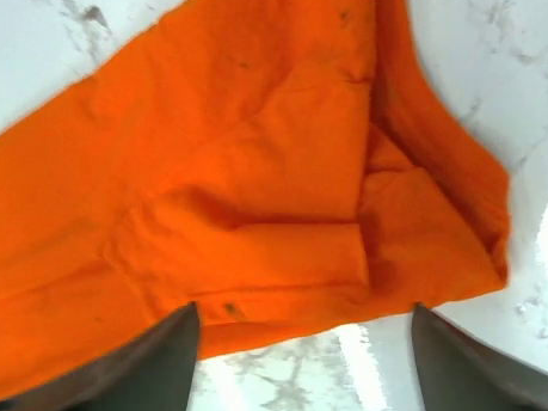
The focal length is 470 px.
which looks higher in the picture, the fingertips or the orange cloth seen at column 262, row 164 The orange cloth seen at column 262, row 164
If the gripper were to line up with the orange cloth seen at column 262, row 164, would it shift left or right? left
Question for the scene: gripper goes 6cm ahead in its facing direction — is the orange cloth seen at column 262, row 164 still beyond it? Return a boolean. True
